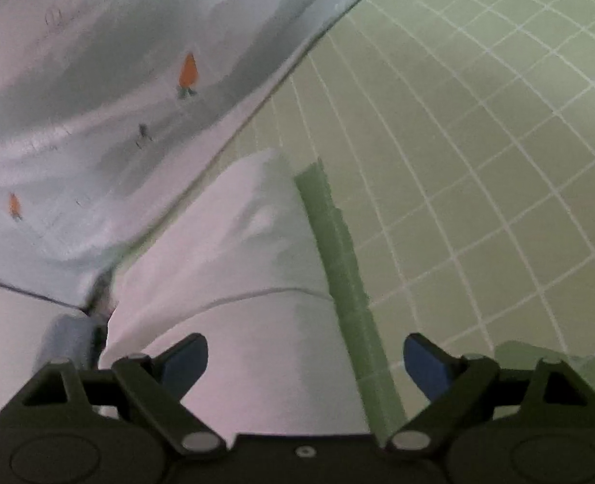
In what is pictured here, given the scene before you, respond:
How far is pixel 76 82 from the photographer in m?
0.439

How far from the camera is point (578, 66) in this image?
5.91 inches

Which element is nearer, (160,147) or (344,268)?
(344,268)

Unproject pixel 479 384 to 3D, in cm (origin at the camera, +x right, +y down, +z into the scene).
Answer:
(4.2, 3.3, 7.1)

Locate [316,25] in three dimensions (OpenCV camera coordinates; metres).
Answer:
(0.024, -0.305, 0.441)

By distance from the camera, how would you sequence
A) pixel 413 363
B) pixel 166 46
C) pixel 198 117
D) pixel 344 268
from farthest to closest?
pixel 198 117 > pixel 166 46 > pixel 344 268 > pixel 413 363

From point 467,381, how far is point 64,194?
74.1 centimetres

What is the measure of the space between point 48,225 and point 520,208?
805 millimetres

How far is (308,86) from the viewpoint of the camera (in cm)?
40.4

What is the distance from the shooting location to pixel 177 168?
0.588 m

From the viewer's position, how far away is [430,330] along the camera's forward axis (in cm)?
17.4

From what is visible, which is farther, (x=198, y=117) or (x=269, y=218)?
(x=198, y=117)

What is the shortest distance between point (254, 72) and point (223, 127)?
10.1cm

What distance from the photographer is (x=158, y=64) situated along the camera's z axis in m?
0.454

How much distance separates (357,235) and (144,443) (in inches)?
8.20

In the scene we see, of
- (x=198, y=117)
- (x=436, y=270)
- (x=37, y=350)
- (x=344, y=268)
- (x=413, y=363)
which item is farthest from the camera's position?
(x=37, y=350)

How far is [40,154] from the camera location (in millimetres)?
528

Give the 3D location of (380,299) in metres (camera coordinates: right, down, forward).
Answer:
(0.049, 0.034, 0.209)

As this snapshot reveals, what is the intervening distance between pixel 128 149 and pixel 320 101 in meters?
0.372

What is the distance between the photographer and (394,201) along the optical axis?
0.227m

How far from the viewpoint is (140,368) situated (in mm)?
83

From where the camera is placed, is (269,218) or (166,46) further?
(166,46)

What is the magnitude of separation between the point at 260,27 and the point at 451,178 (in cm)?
38.4
